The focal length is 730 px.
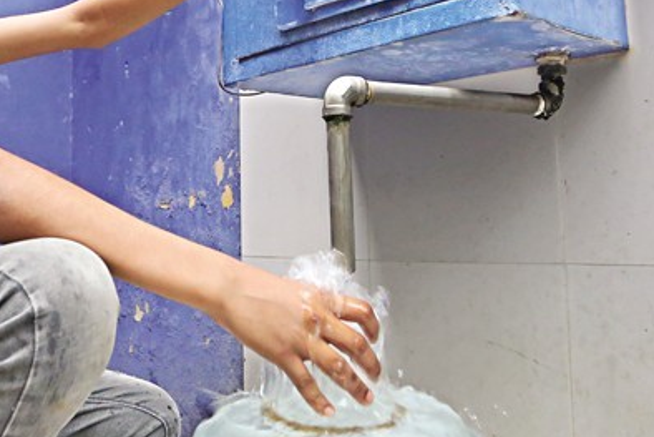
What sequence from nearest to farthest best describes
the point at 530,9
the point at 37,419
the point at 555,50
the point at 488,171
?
the point at 37,419
the point at 530,9
the point at 555,50
the point at 488,171

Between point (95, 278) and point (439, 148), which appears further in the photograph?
point (439, 148)

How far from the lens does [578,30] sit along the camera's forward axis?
839 mm

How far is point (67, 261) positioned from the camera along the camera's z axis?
0.62 m

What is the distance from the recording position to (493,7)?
735mm

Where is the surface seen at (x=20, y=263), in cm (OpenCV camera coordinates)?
(-26, 4, 61)

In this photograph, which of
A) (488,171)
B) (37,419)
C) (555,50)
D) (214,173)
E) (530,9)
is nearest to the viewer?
(37,419)

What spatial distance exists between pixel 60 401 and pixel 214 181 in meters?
0.94

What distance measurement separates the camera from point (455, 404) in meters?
1.12

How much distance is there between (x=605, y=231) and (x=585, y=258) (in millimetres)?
43

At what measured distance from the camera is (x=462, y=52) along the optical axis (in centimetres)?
88

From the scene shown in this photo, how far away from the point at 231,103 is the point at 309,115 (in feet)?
0.86

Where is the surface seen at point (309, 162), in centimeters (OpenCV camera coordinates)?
(-3, -10, 131)

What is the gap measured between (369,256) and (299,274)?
331 mm

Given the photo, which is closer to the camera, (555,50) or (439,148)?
(555,50)

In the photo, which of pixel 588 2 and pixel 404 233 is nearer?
pixel 588 2

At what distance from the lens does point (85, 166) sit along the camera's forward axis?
6.48ft

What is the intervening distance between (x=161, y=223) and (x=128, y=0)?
0.70 metres

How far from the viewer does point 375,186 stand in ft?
4.01

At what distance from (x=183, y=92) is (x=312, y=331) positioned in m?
1.11

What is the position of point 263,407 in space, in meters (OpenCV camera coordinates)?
(-0.08, 0.23, 0.94)

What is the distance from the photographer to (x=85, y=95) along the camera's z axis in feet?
6.47

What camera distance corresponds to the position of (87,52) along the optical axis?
1.93 metres
